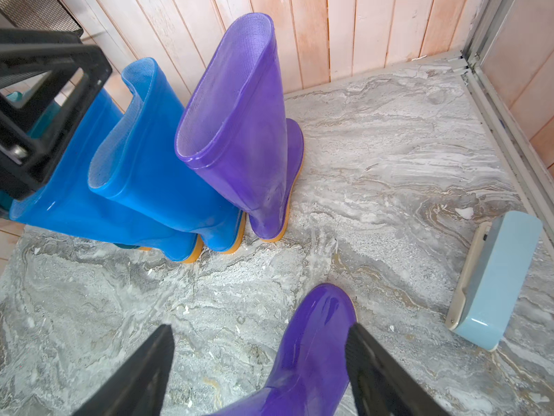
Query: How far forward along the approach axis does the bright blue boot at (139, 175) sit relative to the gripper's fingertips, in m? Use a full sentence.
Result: In the pointing direction, the distance still to close between the jaws and the bright blue boot at (139, 175) is 0.140 meters.
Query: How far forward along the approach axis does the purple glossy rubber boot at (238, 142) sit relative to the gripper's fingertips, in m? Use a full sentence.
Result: In the pointing direction, the distance still to close between the jaws and the purple glossy rubber boot at (238, 142) is 0.152 meters.
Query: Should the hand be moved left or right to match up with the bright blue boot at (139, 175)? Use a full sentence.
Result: Relative to the end effector, the bright blue boot at (139, 175) falls on the left.
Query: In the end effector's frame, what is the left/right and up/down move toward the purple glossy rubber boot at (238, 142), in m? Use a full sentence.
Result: In the gripper's own frame, pointing the fingers straight at the purple glossy rubber boot at (238, 142) calls for a shift of 0.022 meters left and 0.041 meters up.
